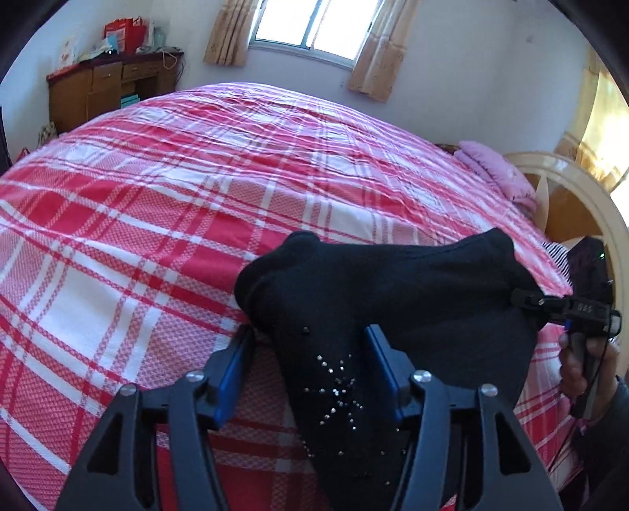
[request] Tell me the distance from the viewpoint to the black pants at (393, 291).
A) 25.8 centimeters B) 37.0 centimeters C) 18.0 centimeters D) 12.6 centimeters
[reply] D
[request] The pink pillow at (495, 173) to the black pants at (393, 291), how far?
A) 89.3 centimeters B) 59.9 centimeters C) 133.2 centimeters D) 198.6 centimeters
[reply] C
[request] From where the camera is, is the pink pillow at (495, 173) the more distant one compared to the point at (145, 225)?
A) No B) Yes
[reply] B
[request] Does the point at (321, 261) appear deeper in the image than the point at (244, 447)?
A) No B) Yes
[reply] B
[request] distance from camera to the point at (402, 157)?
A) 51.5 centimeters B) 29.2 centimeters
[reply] A
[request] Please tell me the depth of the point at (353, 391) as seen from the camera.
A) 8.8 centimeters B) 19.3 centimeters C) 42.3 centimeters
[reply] A
